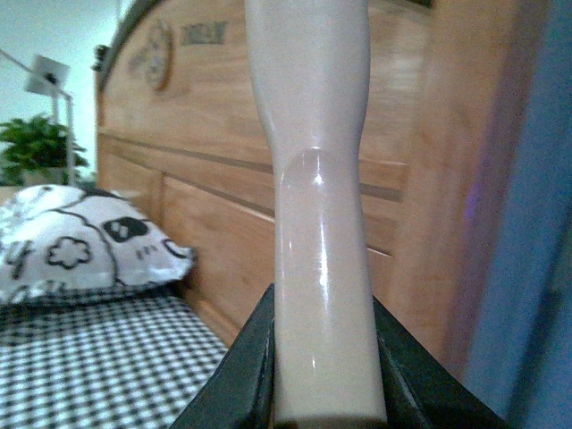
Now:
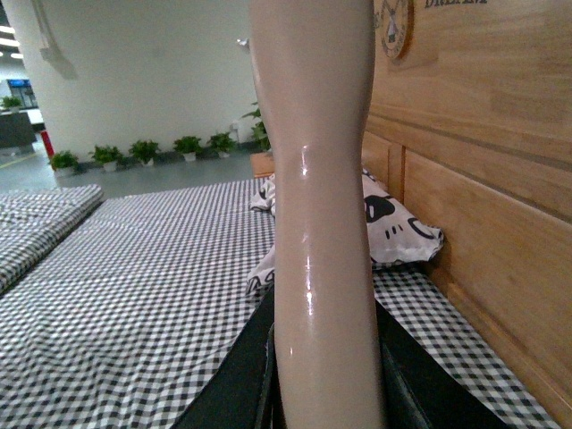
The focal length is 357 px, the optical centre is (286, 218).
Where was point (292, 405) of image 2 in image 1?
moved
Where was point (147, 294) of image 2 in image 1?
out of view
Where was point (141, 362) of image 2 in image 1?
out of view
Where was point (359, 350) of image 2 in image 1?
moved
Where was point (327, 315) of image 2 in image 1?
moved
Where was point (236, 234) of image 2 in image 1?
hidden
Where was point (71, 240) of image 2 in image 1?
out of view
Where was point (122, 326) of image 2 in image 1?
out of view
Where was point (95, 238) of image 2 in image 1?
out of view
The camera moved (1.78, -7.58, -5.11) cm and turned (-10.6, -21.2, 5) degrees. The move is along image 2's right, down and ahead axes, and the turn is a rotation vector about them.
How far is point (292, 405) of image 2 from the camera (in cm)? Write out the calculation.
Match in image 1: it moved, so can't triangulate
Depth by eye ≈ 7.2 cm
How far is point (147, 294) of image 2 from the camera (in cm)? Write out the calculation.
Match in image 1: out of view, so can't triangulate
Depth by eye ≈ 82.0 cm
